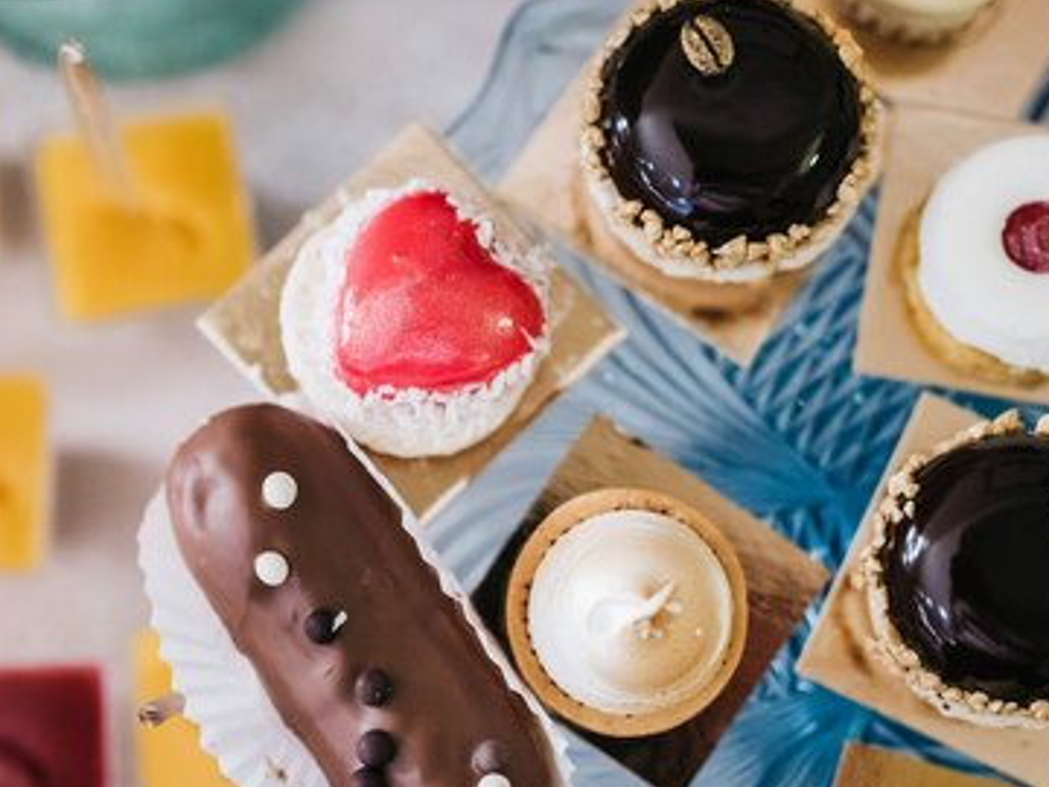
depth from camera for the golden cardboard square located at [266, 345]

About 52.7 cm.

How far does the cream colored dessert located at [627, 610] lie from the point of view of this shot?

About 48.2 cm.

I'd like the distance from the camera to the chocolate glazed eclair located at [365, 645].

About 49.3 cm.

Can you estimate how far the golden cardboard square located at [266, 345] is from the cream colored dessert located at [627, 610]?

About 9.4 cm.

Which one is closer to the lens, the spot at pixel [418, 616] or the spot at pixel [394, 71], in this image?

The spot at pixel [418, 616].

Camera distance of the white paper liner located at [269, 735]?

About 50.7 cm.

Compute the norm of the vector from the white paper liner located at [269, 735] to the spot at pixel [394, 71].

About 15.0 cm.

